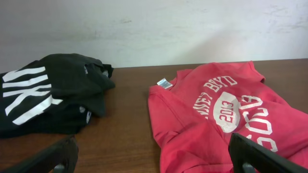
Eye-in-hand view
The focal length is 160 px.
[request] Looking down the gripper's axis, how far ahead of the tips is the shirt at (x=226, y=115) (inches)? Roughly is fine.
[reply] 9
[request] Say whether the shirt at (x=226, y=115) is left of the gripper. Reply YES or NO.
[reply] NO
